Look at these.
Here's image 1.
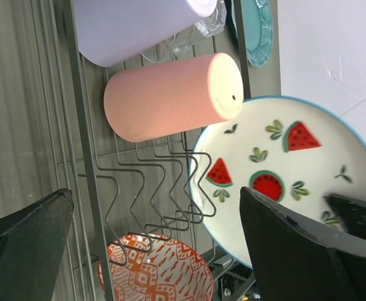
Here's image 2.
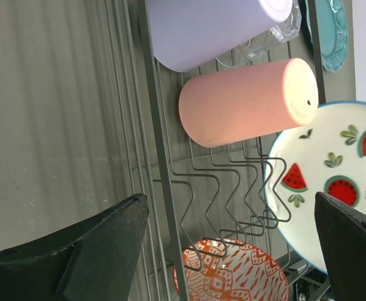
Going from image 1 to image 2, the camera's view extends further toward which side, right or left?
Left
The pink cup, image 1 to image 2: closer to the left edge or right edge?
Right edge
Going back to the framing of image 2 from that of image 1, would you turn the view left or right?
Left
